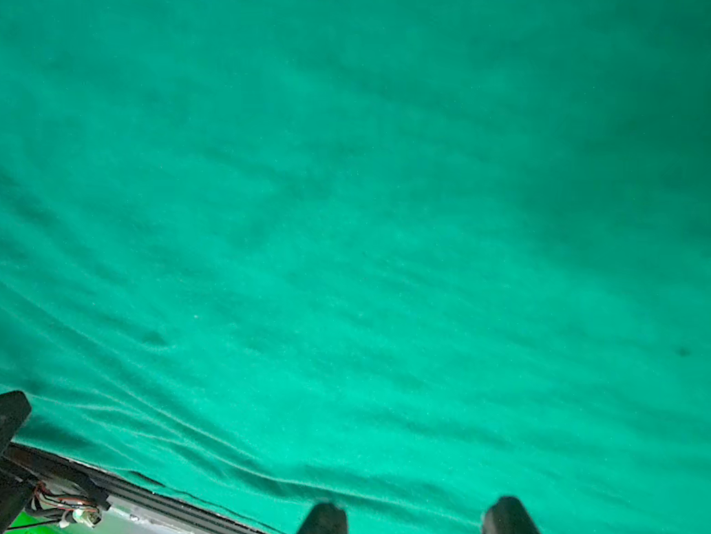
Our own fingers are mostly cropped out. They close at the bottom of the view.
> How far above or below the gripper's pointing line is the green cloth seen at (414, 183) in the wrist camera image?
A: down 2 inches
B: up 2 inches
B
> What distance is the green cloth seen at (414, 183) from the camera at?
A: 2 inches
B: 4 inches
B
